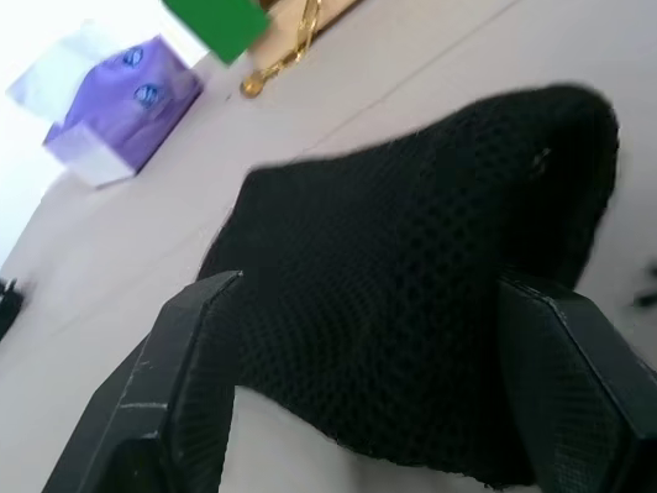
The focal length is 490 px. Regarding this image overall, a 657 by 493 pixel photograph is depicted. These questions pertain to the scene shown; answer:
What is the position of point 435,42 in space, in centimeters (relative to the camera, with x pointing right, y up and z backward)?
(5.1, 9.7, -23.4)

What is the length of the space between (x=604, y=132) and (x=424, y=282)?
2.13 inches

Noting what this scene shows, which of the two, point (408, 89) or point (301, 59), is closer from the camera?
point (408, 89)

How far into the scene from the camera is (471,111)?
106 mm

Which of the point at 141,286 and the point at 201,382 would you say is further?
the point at 141,286

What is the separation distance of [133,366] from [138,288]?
0.204m

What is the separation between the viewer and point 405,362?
0.291 ft

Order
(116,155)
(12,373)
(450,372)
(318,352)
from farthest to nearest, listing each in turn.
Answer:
(116,155) → (12,373) → (318,352) → (450,372)

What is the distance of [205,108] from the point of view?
41.5 centimetres

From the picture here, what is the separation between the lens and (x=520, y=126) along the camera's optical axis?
97mm

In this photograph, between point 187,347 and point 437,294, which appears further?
point 437,294

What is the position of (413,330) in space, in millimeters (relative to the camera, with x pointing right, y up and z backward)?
(15, -15, -89)

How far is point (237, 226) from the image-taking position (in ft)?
0.671

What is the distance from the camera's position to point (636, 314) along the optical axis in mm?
94

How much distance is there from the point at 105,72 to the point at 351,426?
1.267 feet

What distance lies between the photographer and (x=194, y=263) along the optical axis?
0.775 feet

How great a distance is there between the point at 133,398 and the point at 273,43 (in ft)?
1.041

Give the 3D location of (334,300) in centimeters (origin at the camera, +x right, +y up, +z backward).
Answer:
(0.1, -1.4, -12.2)

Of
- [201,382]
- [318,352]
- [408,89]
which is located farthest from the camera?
[408,89]

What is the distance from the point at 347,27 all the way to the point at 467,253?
0.283m

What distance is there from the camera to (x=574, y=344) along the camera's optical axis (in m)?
0.068

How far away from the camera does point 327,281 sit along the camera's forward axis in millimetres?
131

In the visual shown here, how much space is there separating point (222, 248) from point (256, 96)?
7.39 inches
